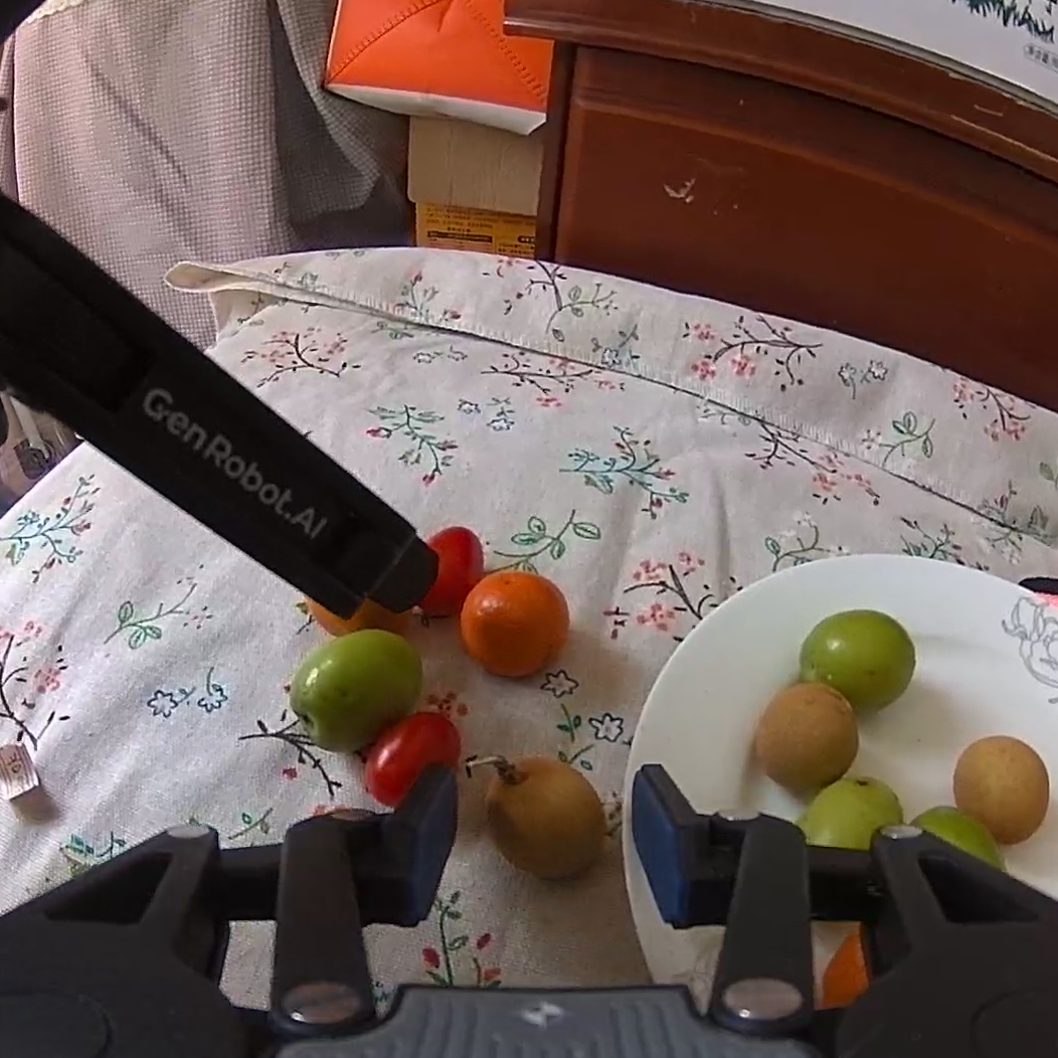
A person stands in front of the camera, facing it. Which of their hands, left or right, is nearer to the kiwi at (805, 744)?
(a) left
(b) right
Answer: (a)
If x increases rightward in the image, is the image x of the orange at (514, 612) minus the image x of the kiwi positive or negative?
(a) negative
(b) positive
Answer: (a)
